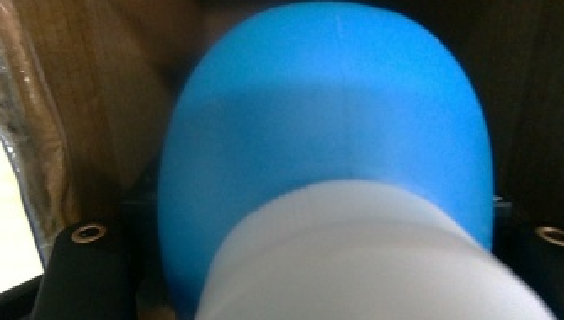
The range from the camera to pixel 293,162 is 73 mm.
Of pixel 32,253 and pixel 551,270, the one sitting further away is pixel 32,253.
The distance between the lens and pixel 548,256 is 79 mm.
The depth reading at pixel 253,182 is 75 mm.
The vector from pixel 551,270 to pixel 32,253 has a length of 312 mm.
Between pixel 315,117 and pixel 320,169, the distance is 10 mm.
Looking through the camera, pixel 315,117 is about 74 mm away.
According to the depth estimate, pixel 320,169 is 73 mm from the camera.
